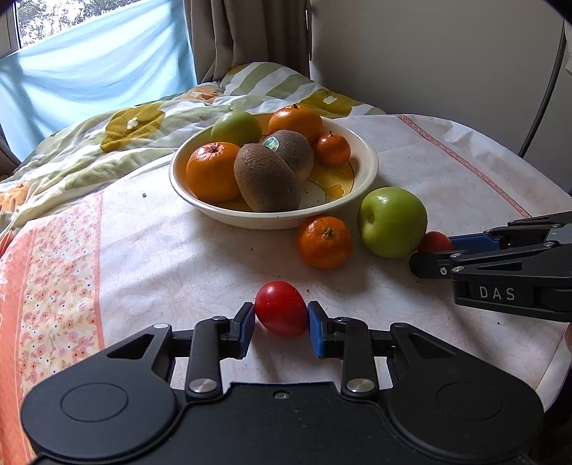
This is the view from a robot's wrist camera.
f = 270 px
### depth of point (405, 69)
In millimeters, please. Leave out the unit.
766

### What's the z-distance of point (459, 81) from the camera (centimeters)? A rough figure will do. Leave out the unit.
60

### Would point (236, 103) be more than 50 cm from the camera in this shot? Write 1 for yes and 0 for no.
1

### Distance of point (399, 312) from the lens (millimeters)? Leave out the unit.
169

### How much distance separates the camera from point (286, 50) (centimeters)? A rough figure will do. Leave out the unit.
115

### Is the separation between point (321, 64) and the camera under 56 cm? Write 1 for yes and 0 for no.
0

